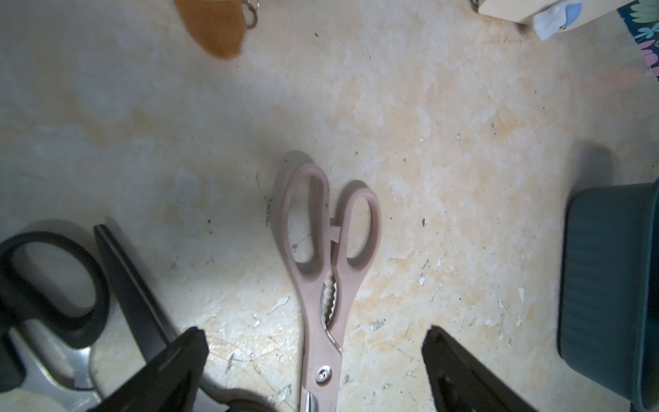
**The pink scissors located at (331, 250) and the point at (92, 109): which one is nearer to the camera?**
the point at (92, 109)

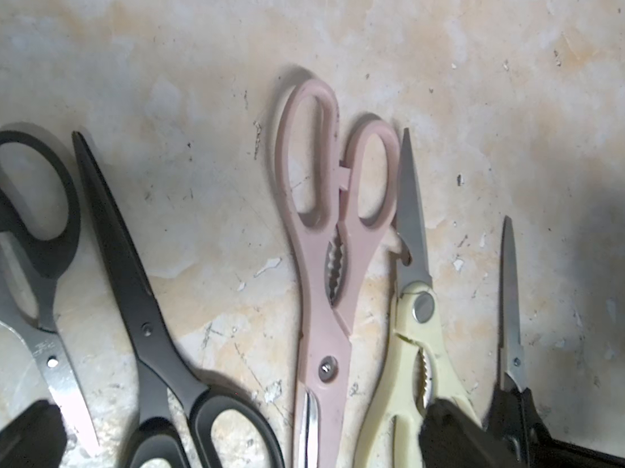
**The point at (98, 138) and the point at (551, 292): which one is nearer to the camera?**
the point at (98, 138)

